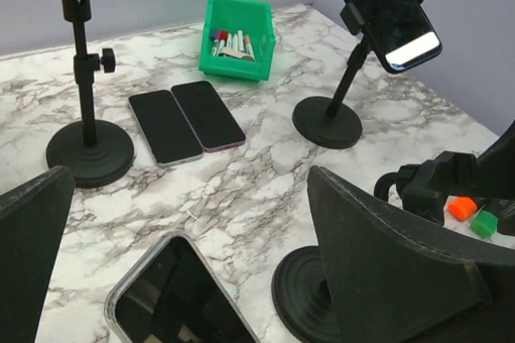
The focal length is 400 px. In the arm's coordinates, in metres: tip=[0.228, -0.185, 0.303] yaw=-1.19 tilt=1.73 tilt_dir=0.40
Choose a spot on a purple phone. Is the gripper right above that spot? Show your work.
Purple phone: pixel (217, 130)
Going straight down, the gripper lands at: (165, 335)
Offset right in the image: about 0.056 m
Offset up in the image: about 0.337 m
Image right, in the arm's axes = (cos(yaw), sin(yaw)) = (cos(-1.19), sin(-1.19)) = (0.372, -0.928)
Image up, in the arm's axes = (-sin(yaw), cos(yaw)) = (0.928, 0.372)
Move = offset right * image right + offset up * image up = 0.056 * (0.372, -0.928) + 0.337 * (0.928, 0.372) = (0.334, 0.073) m
Goal = tip + move = (0.228, -0.185) + (0.334, 0.073) = (0.562, -0.112) m
Length of the move = sqrt(0.334^2 + 0.073^2) = 0.342 m
Lined up (within 0.02 m)? 0.342 >= 0.02, so no
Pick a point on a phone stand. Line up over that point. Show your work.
Phone stand: pixel (94, 146)
Going straight down, the gripper lands at: (165, 335)
Offset right in the image: about -0.108 m
Offset up in the image: about 0.268 m
Image right, in the arm's axes = (cos(yaw), sin(yaw)) = (cos(-1.19), sin(-1.19)) = (0.372, -0.928)
Image up, in the arm's axes = (-sin(yaw), cos(yaw)) = (0.928, 0.372)
Move = offset right * image right + offset up * image up = -0.108 * (0.372, -0.928) + 0.268 * (0.928, 0.372) = (0.209, 0.200) m
Goal = tip + move = (0.228, -0.185) + (0.209, 0.200) = (0.437, 0.015) m
Length of the move = sqrt(0.209^2 + 0.200^2) = 0.289 m
Lined up already (within 0.02 m)? 0.289 >= 0.02, so no
